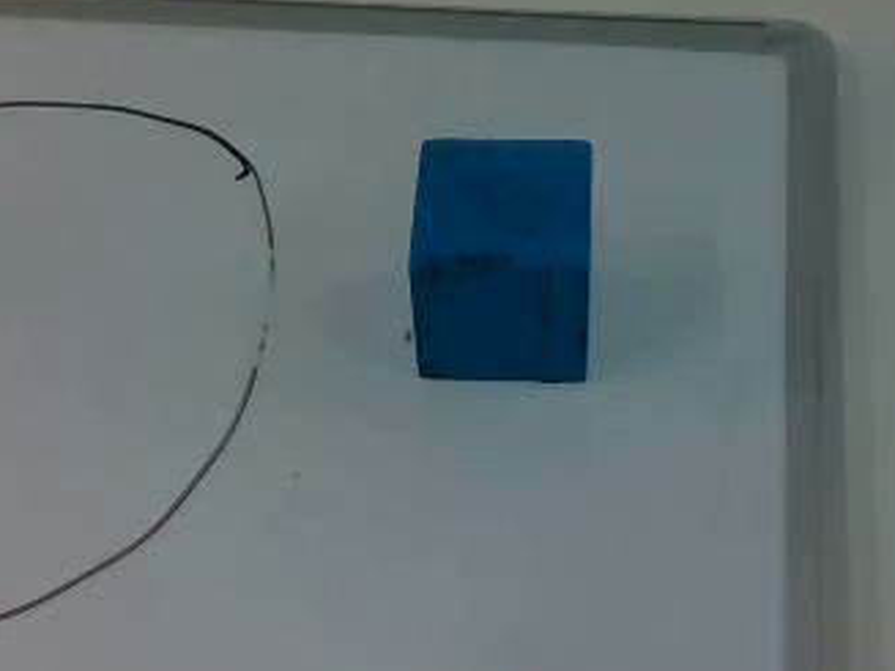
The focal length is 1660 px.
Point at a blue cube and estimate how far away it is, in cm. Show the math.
Location: (504, 261)
Edge pixels: (498, 378), (503, 140)
Size in the image = √((503 − 498)² + (378 − 140)²) = 238 px
True size ≈ 6.7 cm
Depth = focal length × true size ÷ size in the image = 1660 × 6.7 ÷ 238 = 46.7 cm
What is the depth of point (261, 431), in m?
0.465
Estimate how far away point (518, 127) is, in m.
0.549
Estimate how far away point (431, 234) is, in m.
0.443
